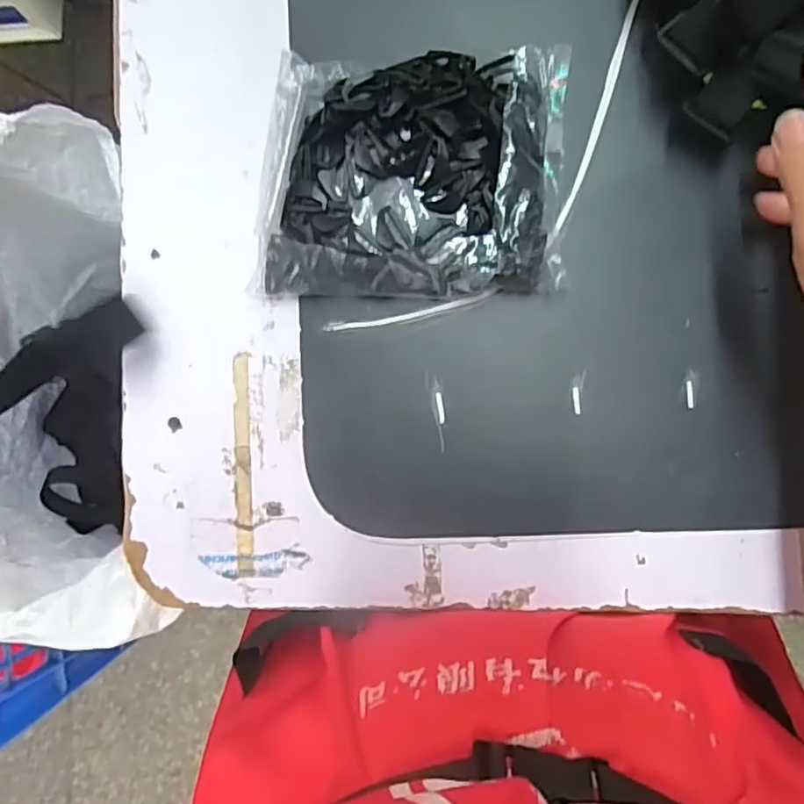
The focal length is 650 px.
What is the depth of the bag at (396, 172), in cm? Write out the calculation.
Opposite edges: (263, 172), (560, 172)
Real span ≈ 17.0 cm
Apparent span = 560 - 263 = 297 px
Depth = focal length × real span / apparent span = 650 × 17.0 / 297 = 37.2 cm
